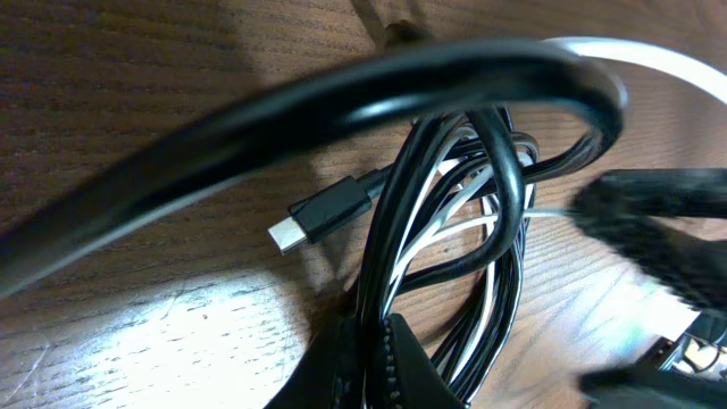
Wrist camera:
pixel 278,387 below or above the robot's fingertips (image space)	Below
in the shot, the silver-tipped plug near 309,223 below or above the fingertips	Above
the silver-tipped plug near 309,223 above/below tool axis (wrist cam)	Up 2.1 cm
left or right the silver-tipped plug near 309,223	Left
